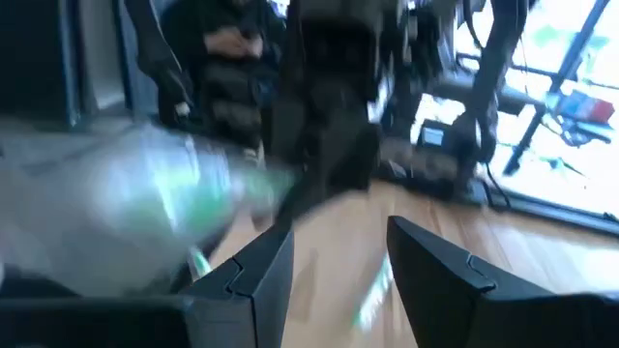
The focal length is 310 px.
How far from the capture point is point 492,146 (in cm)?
56.1

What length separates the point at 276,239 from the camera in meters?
0.085

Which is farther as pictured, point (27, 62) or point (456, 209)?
point (27, 62)

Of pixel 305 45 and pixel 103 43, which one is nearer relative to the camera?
pixel 305 45

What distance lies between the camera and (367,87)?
0.201m

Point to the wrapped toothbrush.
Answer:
[184,202]

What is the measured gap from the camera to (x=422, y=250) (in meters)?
0.078

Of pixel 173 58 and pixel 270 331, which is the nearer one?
pixel 270 331

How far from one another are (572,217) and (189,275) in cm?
69.8

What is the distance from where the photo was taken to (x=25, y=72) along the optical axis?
2.048 meters

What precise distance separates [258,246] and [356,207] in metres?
0.463

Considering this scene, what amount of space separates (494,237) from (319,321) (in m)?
0.359

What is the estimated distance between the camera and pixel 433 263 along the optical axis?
0.072 m

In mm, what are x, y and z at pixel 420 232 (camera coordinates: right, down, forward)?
(30, 17, 90)

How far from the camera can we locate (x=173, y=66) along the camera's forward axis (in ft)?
1.966

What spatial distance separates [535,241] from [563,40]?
3.300 meters

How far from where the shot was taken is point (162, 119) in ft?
2.169

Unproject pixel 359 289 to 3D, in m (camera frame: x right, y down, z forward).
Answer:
(0.054, 0.142, 0.381)
